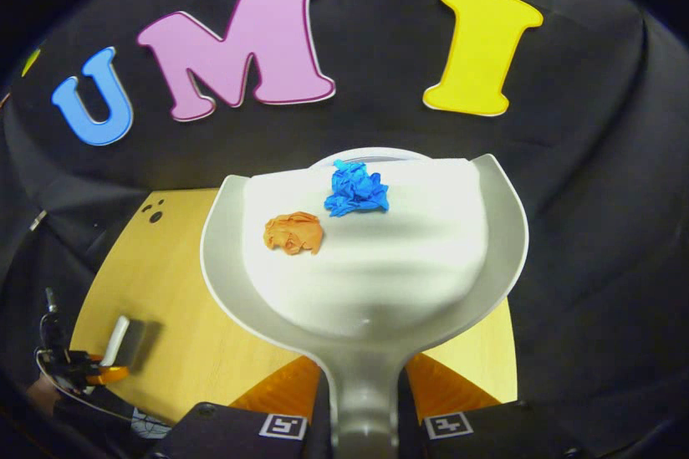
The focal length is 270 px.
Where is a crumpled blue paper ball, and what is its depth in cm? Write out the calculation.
Position in the image: (356, 189)
Edge pixels: (331, 188), (387, 188)
Span in the image = 387 − 331 = 56 px
Actual span ≈ 4.0 cm
Depth = focal length × actual span / span in the image = 270 × 4.0 / 56 = 19.3 cm
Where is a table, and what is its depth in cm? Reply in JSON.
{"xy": [176, 284], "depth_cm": 45.4}
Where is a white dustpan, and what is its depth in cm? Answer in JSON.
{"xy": [410, 259], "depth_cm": 16.8}
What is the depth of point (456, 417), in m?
0.064
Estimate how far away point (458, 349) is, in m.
0.371
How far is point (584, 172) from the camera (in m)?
0.487
